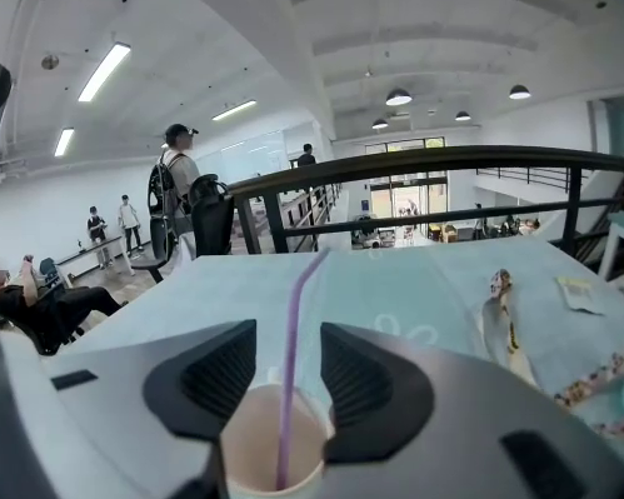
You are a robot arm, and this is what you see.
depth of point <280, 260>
about 23.1 inches

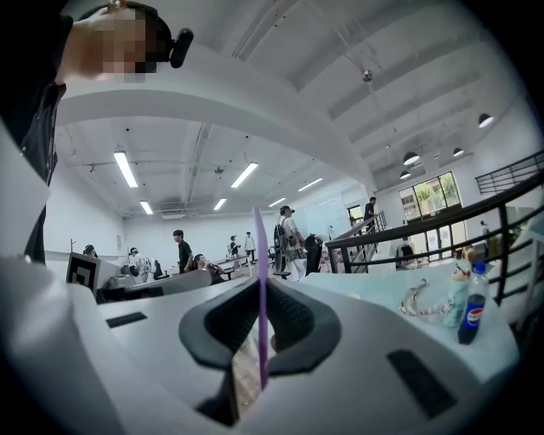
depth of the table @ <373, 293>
about 20.7 inches

